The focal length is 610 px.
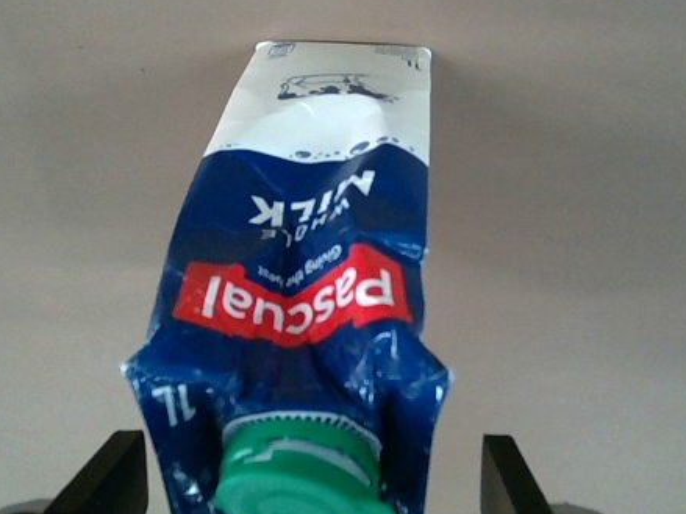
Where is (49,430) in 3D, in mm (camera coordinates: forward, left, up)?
(429, 204, -120)

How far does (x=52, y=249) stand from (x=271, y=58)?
179 millimetres

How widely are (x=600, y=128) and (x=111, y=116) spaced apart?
22.3 centimetres

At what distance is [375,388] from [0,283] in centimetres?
31.1

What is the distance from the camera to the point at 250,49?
10.08 inches

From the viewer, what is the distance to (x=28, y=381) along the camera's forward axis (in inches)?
15.69

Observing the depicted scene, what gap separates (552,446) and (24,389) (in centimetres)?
35.0

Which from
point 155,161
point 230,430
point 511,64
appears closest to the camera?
point 230,430

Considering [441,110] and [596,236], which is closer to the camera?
[441,110]

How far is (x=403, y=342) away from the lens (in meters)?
0.109

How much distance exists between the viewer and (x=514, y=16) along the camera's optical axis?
0.238 metres

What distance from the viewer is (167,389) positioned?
0.110 meters

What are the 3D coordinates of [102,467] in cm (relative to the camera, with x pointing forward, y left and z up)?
(13.3, 5.2, -4.6)

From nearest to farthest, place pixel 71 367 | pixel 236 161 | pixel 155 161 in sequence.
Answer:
pixel 236 161, pixel 155 161, pixel 71 367

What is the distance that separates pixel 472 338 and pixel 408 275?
9.15 inches

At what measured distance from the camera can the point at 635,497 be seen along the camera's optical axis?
431 millimetres

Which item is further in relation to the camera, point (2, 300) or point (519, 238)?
point (2, 300)

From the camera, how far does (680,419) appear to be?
0.378m

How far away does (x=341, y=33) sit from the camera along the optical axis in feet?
0.818

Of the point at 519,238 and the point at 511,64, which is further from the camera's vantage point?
the point at 519,238

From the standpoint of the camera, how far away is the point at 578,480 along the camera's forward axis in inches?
16.64

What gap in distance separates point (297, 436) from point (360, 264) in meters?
0.036

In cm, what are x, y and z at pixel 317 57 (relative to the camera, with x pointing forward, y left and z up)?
(22.7, 0.9, 7.6)
